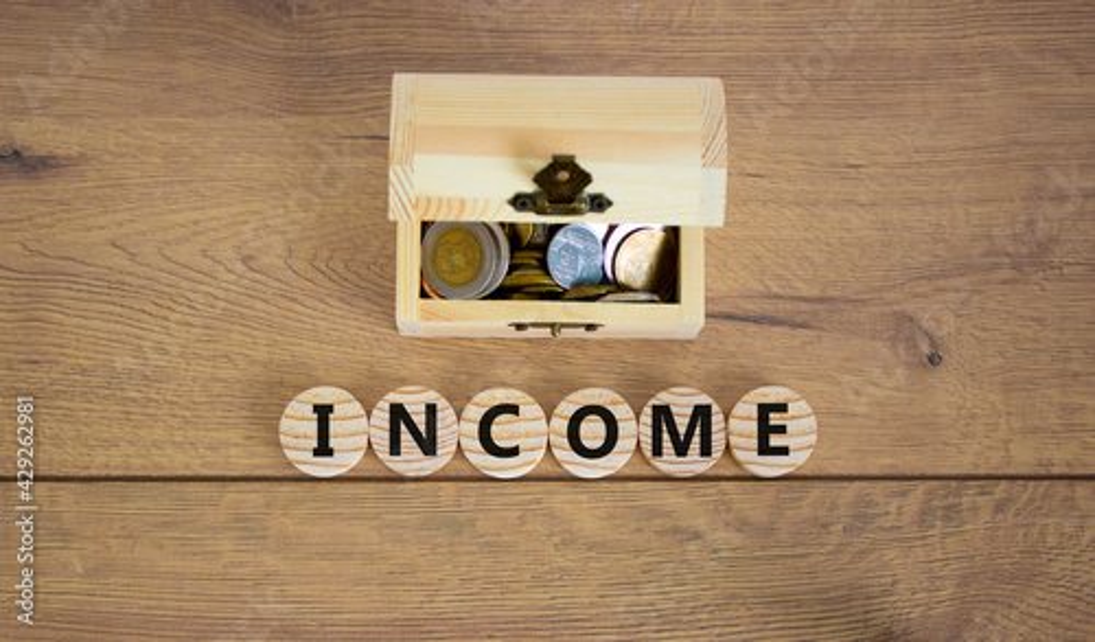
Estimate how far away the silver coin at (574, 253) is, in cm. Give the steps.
Opposite edges: (574, 224), (574, 287)
Real size ≈ 2.4 cm
Size in the image = 287 - 224 = 63 px
Focal length ≈ 1750 px
Distance = focal length × real size / size in the image = 1750 × 2.4 / 63 = 66.7 cm
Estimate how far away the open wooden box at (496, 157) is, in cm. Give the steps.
Opposite edges: (389, 202), (726, 202)
Real size ≈ 11.6 cm
Size in the image = 726 - 389 = 337 px
Distance = focal length × real size / size in the image = 1750 × 11.6 / 337 = 60.2 cm
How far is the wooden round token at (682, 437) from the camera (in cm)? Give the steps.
Opposite edges: (682, 387), (682, 477)
Real size ≈ 3.4 cm
Size in the image = 477 - 387 = 90 px
Distance = focal length × real size / size in the image = 1750 × 3.4 / 90 = 66.1 cm
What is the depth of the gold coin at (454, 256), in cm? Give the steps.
Opposite edges: (457, 225), (457, 287)
Real size ≈ 2.3 cm
Size in the image = 287 - 225 = 62 px
Distance = focal length × real size / size in the image = 1750 × 2.3 / 62 = 64.9 cm
